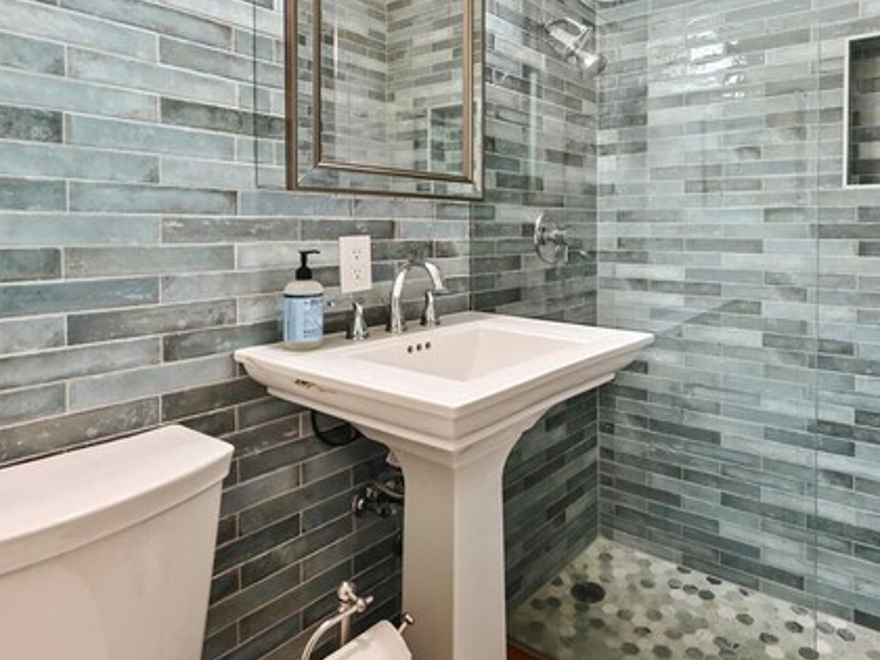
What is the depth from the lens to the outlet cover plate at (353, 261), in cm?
129.4
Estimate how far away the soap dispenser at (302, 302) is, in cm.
109.4
